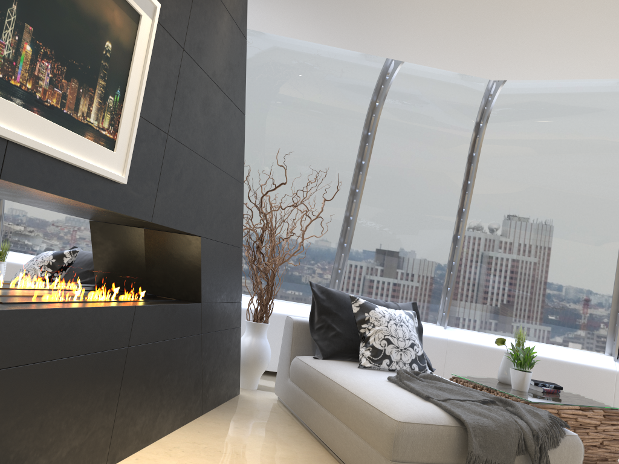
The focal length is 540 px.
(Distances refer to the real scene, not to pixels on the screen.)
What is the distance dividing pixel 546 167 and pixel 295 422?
361cm

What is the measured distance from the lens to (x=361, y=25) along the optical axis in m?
3.93

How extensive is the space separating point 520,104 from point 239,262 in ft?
10.9

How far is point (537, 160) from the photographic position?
547cm

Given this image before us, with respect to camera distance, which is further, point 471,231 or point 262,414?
point 471,231

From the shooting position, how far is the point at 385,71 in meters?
5.20

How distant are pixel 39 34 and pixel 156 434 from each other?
7.02 feet

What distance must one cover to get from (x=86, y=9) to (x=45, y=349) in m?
1.22

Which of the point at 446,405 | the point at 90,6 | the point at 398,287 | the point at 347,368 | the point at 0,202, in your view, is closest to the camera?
the point at 90,6

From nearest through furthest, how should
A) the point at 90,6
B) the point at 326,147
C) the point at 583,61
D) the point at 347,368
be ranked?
1. the point at 90,6
2. the point at 347,368
3. the point at 583,61
4. the point at 326,147

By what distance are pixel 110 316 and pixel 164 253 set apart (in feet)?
3.17

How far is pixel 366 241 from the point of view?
5845mm

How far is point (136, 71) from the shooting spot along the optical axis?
2.24 metres

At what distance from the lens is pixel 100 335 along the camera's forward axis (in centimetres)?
227

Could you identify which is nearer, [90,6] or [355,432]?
[90,6]

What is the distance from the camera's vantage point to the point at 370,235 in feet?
19.1

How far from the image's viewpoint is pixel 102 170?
2.09 m

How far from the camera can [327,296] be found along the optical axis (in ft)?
13.9

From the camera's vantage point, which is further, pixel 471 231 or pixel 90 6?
pixel 471 231

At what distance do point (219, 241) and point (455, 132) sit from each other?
10.6 feet

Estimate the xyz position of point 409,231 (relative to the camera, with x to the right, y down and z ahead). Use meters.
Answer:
(1.09, 0.00, 5.86)

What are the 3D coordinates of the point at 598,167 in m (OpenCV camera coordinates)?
(2.82, -0.63, 5.24)

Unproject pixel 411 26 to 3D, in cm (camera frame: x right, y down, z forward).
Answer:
(73, -147, 382)
